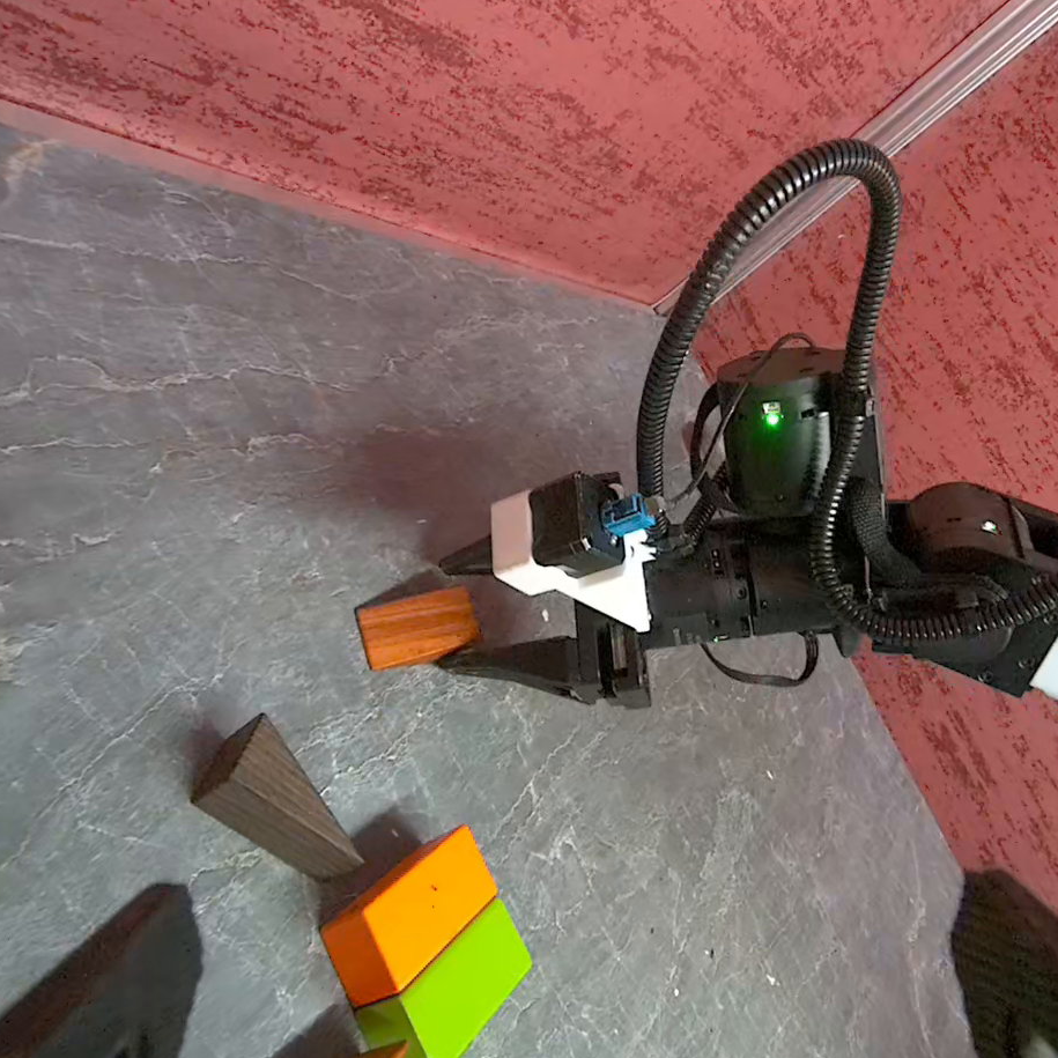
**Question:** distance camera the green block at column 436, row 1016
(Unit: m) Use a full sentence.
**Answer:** Measured from the camera, the green block at column 436, row 1016 is 0.280 metres away.

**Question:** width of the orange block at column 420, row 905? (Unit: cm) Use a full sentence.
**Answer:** For the orange block at column 420, row 905, the width is 3.4 centimetres.

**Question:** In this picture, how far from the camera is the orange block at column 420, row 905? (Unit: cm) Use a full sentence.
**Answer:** Measured from the camera, the orange block at column 420, row 905 is 29.6 centimetres away.

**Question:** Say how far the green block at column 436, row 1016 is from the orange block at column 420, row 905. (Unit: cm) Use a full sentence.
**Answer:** The estimated distance from the orange block at column 420, row 905 to the green block at column 436, row 1016 is 3.4 centimetres.

